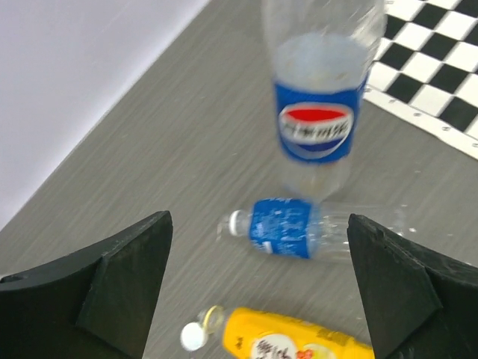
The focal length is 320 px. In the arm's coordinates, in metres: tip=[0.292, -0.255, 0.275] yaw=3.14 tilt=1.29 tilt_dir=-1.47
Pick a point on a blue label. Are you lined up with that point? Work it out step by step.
Blue label: at (299, 228)
Going straight down, the gripper lands at: (331, 278)
Offset right in the image ≈ -0.022 m
Offset up in the image ≈ 0.046 m
Image right, in the arm's axes = (cos(yaw), sin(yaw)) = (cos(3.14), sin(3.14)) = (-1.000, 0.002)
Image up, in the arm's axes = (-sin(yaw), cos(yaw)) = (-0.002, -1.000)
Move = offset right × image right + offset up × image up = -0.022 × (-1.000, 0.002) + 0.046 × (-0.002, -1.000) = (0.022, -0.046) m
Target = tip + move = (0.292, -0.255) + (0.022, -0.046) = (0.314, -0.301) m
Distance to move = √(0.022² + (-0.046)²) = 0.051 m
Lined up (within 0.02 m)? 0.051 ≥ 0.02, so no
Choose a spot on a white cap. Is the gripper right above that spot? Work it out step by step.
White cap: at (191, 337)
Going straight down, the gripper lands at: (331, 278)
Offset right in the image ≈ -0.170 m
Offset up in the image ≈ -0.064 m
Image right, in the arm's axes = (cos(yaw), sin(yaw)) = (cos(3.14), sin(3.14)) = (-1.000, 0.002)
Image up, in the arm's axes = (-sin(yaw), cos(yaw)) = (-0.002, -1.000)
Move = offset right × image right + offset up × image up = -0.170 × (-1.000, 0.002) + (-0.064) × (-0.002, -1.000) = (0.170, 0.064) m
Target = tip + move = (0.292, -0.255) + (0.170, 0.064) = (0.462, -0.191) m
Distance to move = √(0.170² + 0.064²) = 0.182 m
Lined up (within 0.02 m)? 0.182 ≥ 0.02, so no
